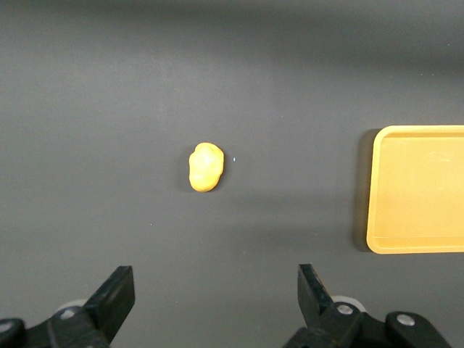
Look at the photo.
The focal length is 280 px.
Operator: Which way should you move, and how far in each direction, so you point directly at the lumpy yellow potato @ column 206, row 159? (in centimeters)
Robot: The offset is 4.0 centimetres left and 6.4 centimetres up.
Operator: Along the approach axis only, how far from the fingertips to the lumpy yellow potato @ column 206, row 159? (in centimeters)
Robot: About 35.2 centimetres along the axis.
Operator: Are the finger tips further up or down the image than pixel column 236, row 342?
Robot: The finger tips are further up in the image.
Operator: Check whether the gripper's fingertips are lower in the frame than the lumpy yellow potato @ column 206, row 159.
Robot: Yes.
